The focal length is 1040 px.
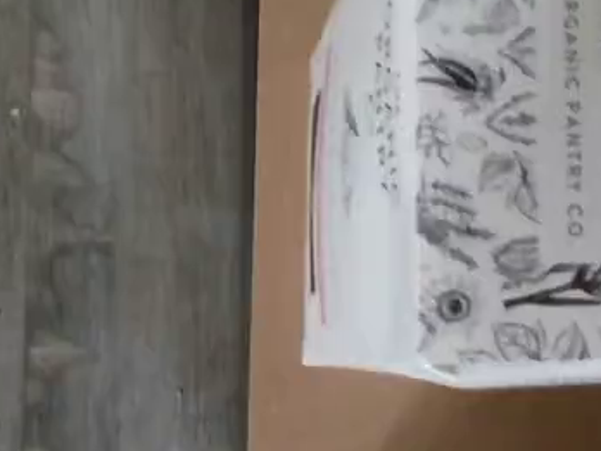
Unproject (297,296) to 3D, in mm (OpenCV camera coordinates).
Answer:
(-1, 27, 392)

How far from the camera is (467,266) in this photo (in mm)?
213

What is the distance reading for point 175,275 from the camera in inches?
18.04

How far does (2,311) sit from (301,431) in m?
0.147

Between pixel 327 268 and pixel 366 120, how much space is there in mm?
74

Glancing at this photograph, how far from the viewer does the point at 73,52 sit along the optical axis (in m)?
0.464

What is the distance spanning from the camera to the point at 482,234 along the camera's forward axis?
21.4 centimetres

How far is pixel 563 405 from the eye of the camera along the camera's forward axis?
1.305 feet

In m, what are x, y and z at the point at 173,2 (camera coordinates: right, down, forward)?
(-0.058, -0.101, 0.475)

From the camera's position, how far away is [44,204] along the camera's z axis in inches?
17.84

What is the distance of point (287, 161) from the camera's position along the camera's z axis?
0.399 m

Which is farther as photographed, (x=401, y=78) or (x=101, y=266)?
(x=101, y=266)

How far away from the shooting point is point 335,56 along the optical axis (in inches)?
12.61

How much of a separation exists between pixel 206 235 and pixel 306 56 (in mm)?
100

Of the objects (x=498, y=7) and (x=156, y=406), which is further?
(x=156, y=406)

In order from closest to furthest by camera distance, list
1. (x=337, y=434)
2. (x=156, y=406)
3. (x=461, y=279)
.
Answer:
(x=461, y=279)
(x=337, y=434)
(x=156, y=406)

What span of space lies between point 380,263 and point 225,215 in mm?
225

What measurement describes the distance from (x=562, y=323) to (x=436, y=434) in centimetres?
19.1

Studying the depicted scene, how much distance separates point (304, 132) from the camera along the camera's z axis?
400 millimetres

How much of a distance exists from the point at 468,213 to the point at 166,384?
0.865 feet

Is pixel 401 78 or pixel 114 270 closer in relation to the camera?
pixel 401 78

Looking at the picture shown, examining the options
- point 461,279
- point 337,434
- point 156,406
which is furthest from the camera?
point 156,406

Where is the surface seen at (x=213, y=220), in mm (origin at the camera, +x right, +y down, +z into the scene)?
(-39, -2, 464)
